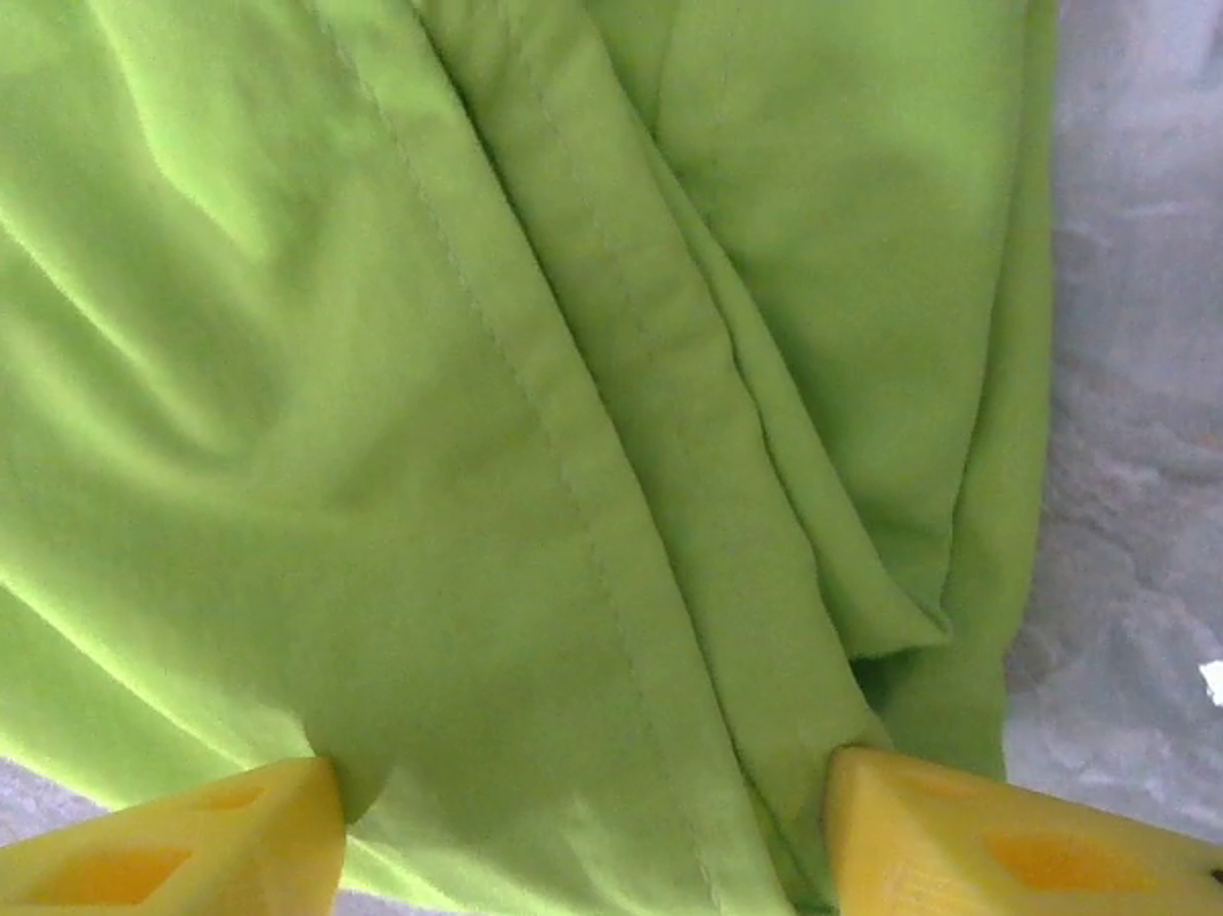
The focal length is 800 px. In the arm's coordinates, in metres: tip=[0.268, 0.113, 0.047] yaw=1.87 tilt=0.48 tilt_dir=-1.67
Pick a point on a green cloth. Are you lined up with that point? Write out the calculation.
Green cloth: at (501, 406)
Going straight down, the gripper lands at: (583, 790)
Offset right in the picture ≈ -0.010 m
Offset up in the picture ≈ 0.045 m
Picture right, in the arm's axes = (cos(yaw), sin(yaw)) = (cos(1.87), sin(1.87)) = (-0.295, 0.956)
Picture up, in the arm's axes = (-sin(yaw), cos(yaw)) = (-0.956, -0.295)
Move = offset right × picture right + offset up × picture up = -0.010 × (-0.295, 0.956) + 0.045 × (-0.956, -0.295) = (-0.040, -0.023) m
New position = tip + move = (0.268, 0.113) + (-0.040, -0.023) = (0.228, 0.090) m
Length of the move = √((-0.040)² + (-0.023)²) = 0.046 m
Lined up (within 0.02 m)? 0.046 ≥ 0.02, so no
